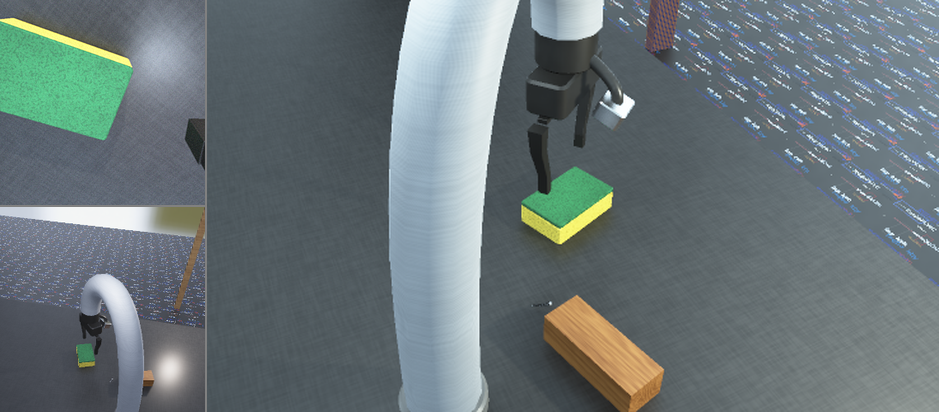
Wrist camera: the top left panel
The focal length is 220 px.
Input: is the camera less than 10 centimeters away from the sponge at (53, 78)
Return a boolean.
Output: false
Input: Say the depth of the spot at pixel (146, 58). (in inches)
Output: Its depth is about 7.8 inches.
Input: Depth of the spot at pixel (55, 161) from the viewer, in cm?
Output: Close to 24.7 centimeters.
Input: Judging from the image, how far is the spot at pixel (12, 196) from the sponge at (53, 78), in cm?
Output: Estimated: 18.1 centimeters.
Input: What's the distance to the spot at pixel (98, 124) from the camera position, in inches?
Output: Approximately 7.4 inches.
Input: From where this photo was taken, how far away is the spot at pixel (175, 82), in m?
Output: It's about 0.207 meters away.
